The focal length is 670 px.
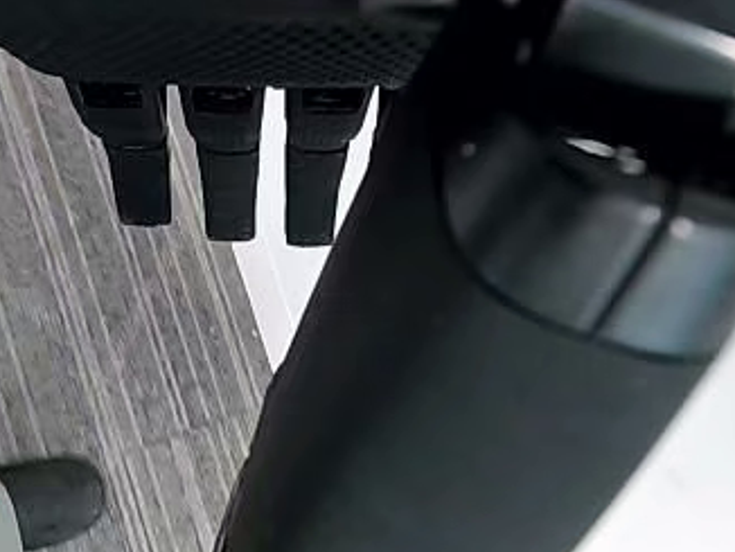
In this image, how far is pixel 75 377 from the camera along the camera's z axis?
545mm

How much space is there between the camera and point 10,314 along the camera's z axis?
0.532 m

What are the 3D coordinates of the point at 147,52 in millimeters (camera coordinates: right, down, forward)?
(-24, -25, 72)

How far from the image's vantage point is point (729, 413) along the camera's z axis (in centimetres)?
22.4

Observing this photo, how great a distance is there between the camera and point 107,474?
0.542m

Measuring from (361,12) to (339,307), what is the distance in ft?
0.081

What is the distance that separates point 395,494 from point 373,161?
0.024 metres

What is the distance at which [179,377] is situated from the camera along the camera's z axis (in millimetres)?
582

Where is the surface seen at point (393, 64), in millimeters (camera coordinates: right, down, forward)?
(3, -24, 78)

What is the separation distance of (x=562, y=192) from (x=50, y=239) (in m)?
0.592

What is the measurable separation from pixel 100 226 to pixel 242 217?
455 millimetres

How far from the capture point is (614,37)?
4.3 cm

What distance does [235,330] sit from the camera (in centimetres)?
61.4

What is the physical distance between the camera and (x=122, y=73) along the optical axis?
0.255 feet

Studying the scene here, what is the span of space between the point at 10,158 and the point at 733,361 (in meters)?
0.554

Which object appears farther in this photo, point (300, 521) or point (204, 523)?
point (204, 523)

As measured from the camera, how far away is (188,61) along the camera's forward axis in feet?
0.247

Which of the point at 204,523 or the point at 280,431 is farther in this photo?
the point at 204,523

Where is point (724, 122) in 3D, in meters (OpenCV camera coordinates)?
(0.022, -0.009, 0.044)
